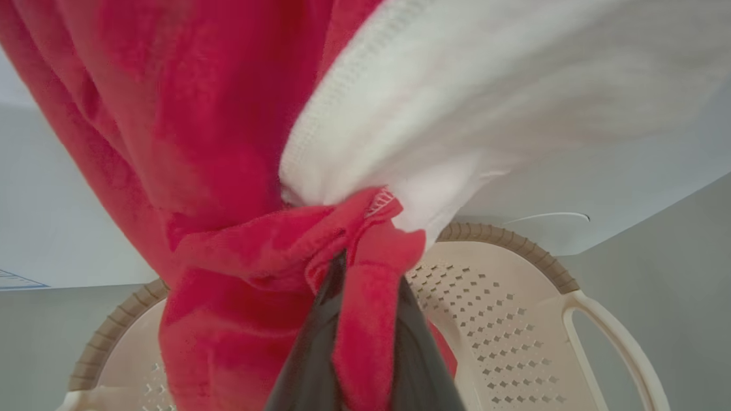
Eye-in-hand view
The distance of pixel (x=8, y=214) from the basket @ (x=534, y=303) is about 34.8 centimetres.
The basket @ (x=534, y=303) sits 21.1 centimetres from the camera.
The depth of pixel (x=10, y=210) is 18.6 centimetres.
Pixel (x=692, y=410) and pixel (x=10, y=210) are 65.6 centimetres apart.
From the lens, pixel (x=686, y=227) is about 45.8 centimetres away.
